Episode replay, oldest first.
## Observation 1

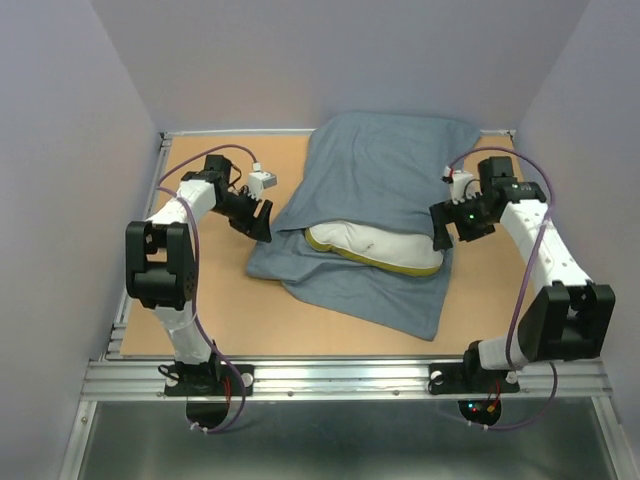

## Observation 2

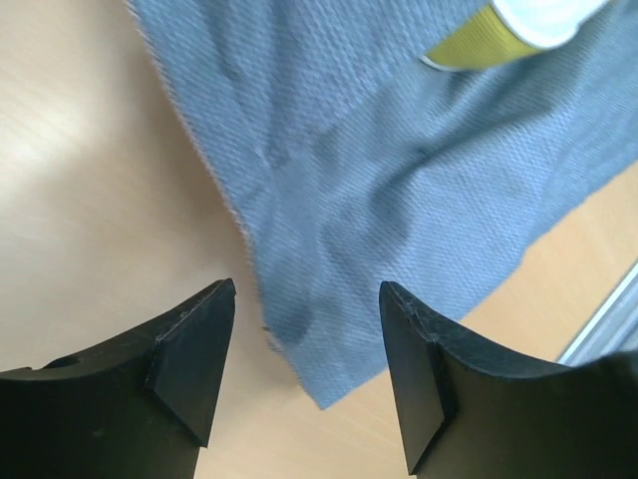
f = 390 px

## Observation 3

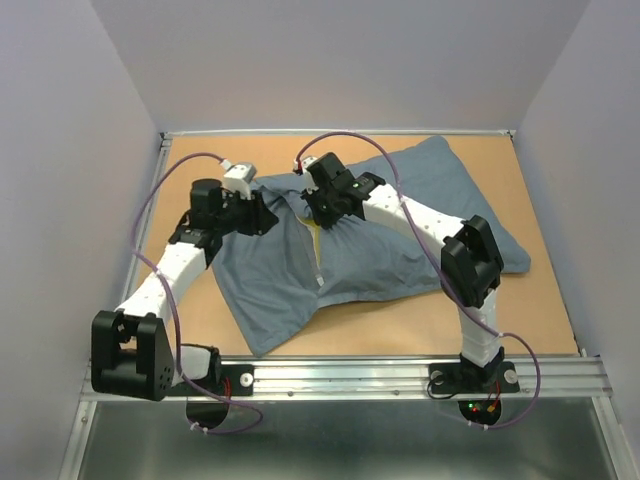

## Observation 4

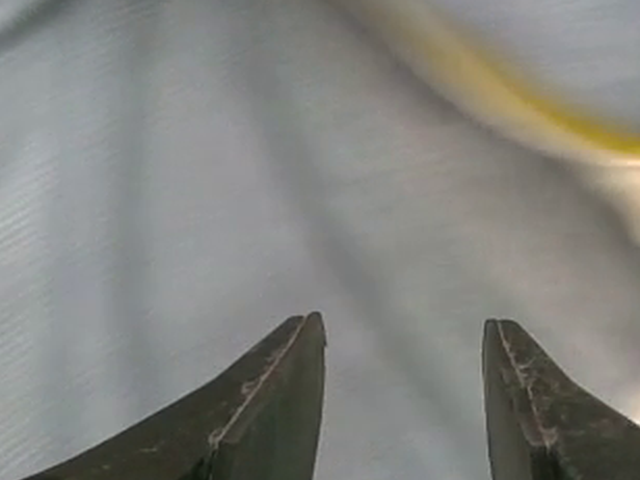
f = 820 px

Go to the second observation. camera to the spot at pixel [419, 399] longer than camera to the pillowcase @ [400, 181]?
no
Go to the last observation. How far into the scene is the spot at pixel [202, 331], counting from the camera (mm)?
276 mm
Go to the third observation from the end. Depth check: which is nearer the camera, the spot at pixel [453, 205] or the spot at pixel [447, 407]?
the spot at pixel [447, 407]
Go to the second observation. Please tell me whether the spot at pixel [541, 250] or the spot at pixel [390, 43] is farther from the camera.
the spot at pixel [541, 250]
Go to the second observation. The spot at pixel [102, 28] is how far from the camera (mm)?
148 mm
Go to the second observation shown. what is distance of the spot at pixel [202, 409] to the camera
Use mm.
113 mm
